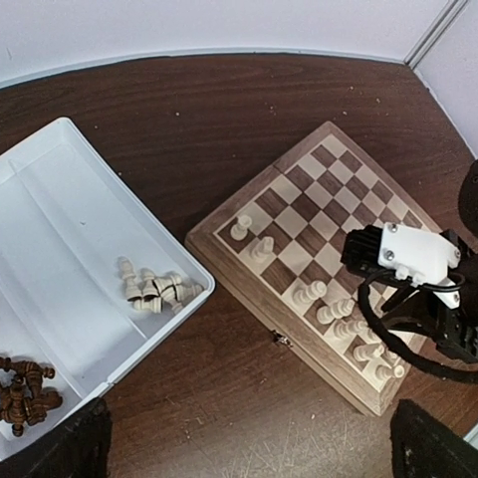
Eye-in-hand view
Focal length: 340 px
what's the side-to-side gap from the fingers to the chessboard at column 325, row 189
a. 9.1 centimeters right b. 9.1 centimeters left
a.
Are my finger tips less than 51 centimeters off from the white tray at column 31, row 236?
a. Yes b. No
a.
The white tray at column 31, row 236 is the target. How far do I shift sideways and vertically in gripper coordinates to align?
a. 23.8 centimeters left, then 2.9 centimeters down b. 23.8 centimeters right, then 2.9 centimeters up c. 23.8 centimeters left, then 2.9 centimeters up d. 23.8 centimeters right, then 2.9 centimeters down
a.
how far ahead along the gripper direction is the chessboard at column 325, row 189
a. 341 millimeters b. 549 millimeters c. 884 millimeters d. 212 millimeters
a.
